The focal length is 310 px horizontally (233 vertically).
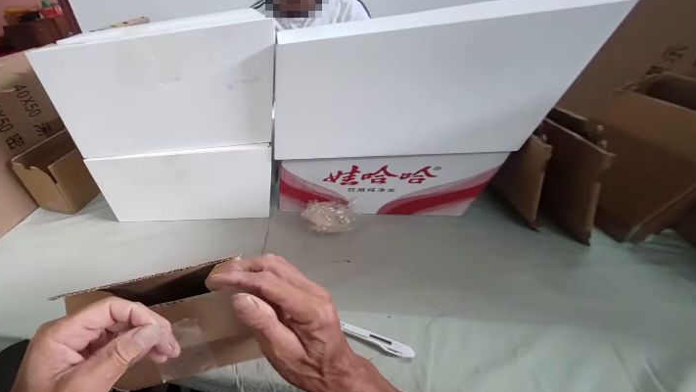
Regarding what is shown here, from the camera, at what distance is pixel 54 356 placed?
0.404ft

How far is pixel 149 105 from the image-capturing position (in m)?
0.405

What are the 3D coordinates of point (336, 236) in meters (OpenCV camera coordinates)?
(-0.020, 0.104, 0.655)

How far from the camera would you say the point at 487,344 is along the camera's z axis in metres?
0.527

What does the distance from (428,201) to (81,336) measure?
64.9cm

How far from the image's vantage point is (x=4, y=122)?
0.432 m

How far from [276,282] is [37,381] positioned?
17.0 cm

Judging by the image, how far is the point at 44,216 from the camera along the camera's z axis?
1.768ft

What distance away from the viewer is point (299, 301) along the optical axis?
0.721ft

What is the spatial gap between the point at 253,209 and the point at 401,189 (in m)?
0.271

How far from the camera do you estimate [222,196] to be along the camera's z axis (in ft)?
1.948

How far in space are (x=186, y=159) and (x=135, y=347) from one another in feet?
1.442

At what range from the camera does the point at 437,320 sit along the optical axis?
539mm

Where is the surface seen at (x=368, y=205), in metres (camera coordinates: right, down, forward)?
(0.035, 0.026, 0.706)

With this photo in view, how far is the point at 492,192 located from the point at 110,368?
0.767 m

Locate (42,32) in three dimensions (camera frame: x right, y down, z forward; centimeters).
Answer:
(-437.4, -348.7, 348.8)

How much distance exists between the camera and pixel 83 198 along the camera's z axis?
0.602m
